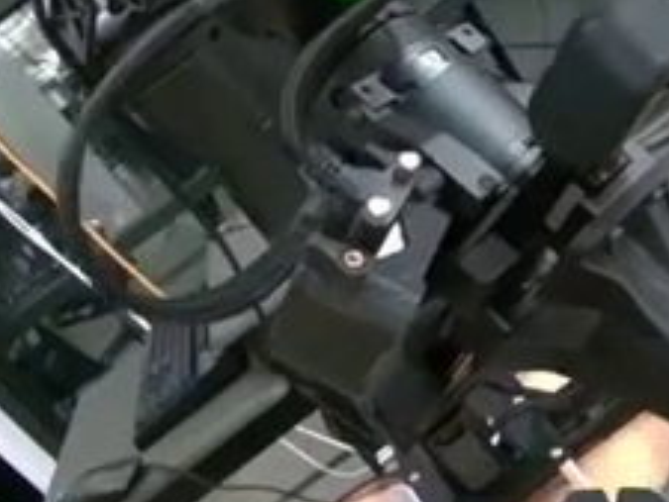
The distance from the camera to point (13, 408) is 387 centimetres.
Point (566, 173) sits 27 centimetres from the camera.
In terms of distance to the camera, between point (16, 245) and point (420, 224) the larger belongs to point (16, 245).
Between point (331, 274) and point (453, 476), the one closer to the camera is point (331, 274).
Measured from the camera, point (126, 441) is 124 centimetres away.
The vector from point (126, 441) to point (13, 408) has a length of 282 centimetres.
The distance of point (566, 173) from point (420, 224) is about 4 centimetres.
